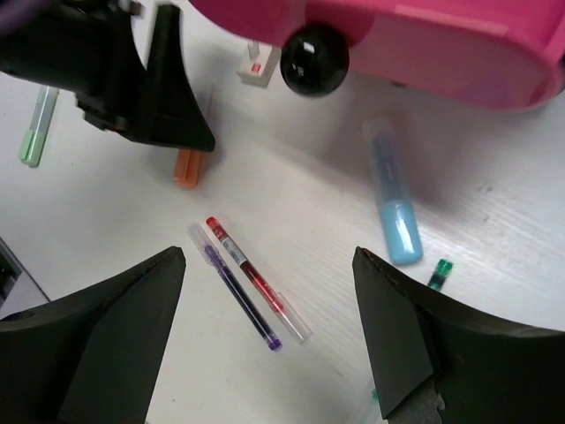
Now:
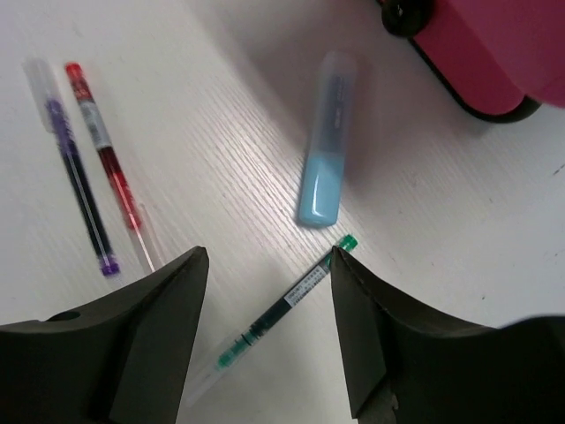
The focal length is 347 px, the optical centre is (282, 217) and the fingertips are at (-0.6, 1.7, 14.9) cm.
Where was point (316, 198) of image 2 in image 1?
[401, 239]
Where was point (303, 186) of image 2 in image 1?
[386, 234]
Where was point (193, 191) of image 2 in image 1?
[309, 269]
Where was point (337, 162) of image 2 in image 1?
[404, 205]
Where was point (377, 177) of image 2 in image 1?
[450, 196]
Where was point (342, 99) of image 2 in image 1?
[386, 154]
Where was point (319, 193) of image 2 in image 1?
[401, 234]
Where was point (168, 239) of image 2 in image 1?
[304, 311]
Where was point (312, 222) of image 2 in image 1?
[406, 259]
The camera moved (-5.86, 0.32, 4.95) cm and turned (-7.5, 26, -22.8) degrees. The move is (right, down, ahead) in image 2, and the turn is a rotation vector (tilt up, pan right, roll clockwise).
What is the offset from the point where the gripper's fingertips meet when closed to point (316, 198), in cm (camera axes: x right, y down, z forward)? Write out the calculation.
Match in image 1: (401, 239)
Lens distortion: small
Without the rotation = (401, 239) rotated by (7.5, -26, 22.8) degrees = (235, 206)
Shift in x = 235 − 316 = -81 px
Pixels from centre = 235 − 282 = -47 px
Depth = (focal length × move right − pixels from centre × move ahead) / shift = (347 × (-5.86) − (-47) × 4.95) / (-81) = (-2033.42 − (-232.65)) / (-81) = -1800.77 / (-81) = 22.2 cm
Right of the camera = (x − centre x) × depth / focal length = (316 − 282) × 22.2 / 347 = 2.2 cm
Down from the camera = (y − centre y) × depth / focal length = (198 − 217) × 22.2 / 347 = -1.2 cm
Offset = (right, down, depth) − fingertips = (2.2, -1.2, 22.2) − (-0.6, 1.7, 14.9) = (2.8, -2.9, 7.3) cm
If I closed now, would that point be between the fingertips? no
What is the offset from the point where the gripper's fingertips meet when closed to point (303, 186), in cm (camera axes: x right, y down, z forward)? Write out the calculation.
Match in image 1: (386, 234)
Lens distortion: small
Without the rotation = (386, 234) rotated by (7.5, -26, 22.8) degrees = (224, 196)
Shift in x = 224 − 303 = -79 px
Pixels from centre = 224 − 282 = -58 px
Depth = (focal length × move right − pixels from centre × move ahead) / shift = (347 × (-5.86) − (-58) × 4.95) / (-79) = (-2033.42 − (-287.1)) / (-79) = -1746.32 / (-79) = 22.1 cm
Right of the camera = (x − centre x) × depth / focal length = (303 − 282) × 22.1 / 347 = 1.3 cm
Down from the camera = (y − centre y) × depth / focal length = (186 − 217) × 22.1 / 347 = -2.0 cm
Offset = (right, down, depth) − fingertips = (1.3, -2.0, 22.1) − (-0.6, 1.7, 14.9) = (1.9, -3.7, 7.2) cm
If I closed now, would that point be between the fingertips? no
